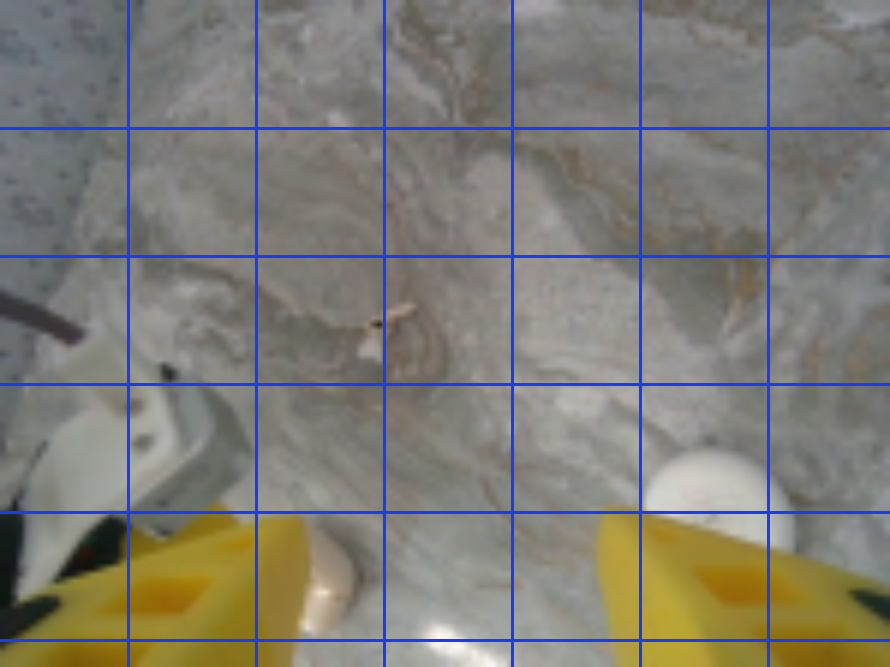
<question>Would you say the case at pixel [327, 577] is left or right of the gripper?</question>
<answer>Left.</answer>
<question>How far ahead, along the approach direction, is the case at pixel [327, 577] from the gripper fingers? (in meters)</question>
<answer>Still 0.13 metres.</answer>
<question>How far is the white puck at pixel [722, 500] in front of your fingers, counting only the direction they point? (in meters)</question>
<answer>Approx. 0.07 metres.</answer>
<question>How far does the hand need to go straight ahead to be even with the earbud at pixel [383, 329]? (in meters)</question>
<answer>0.21 metres from the fingertips.</answer>
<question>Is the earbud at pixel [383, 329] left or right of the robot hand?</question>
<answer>Left.</answer>
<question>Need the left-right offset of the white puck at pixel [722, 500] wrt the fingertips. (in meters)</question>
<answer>Probably 0.09 metres right.</answer>
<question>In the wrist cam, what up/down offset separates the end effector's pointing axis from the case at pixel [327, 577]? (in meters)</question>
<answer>0.16 metres down in the wrist view.</answer>
